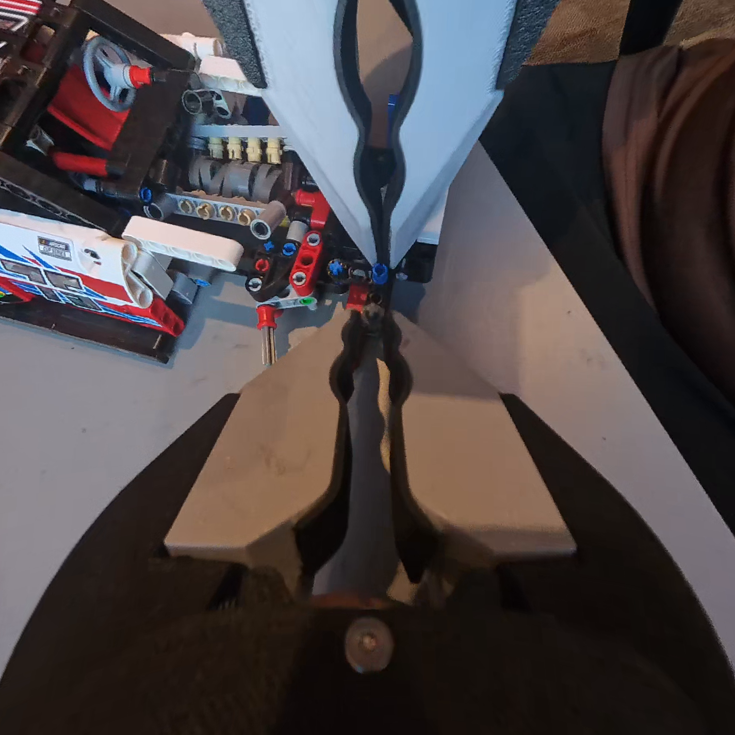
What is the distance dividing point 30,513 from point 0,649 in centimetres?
4.4

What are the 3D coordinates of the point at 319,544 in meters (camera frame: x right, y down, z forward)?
(-0.008, 0.031, 0.073)

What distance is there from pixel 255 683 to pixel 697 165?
0.928 ft

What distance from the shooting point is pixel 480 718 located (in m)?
0.045

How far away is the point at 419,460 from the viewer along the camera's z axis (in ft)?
0.261

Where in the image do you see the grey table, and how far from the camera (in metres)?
(12, 476), 0.166 metres

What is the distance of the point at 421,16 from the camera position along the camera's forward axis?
0.087 m

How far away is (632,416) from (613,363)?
0.020 meters

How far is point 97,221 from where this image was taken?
13.5cm

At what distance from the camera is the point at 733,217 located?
0.187 metres

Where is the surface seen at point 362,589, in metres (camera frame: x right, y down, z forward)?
(-0.002, 0.075, 0.144)

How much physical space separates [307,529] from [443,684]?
0.029 metres

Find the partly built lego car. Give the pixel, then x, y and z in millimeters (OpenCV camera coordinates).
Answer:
[39,192], at (-100, -54, 127)

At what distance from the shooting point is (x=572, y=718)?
4.5cm

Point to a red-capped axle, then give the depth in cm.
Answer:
(268, 331), 15.7 cm

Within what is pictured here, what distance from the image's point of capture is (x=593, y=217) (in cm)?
26.5

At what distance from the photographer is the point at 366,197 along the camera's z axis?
122mm
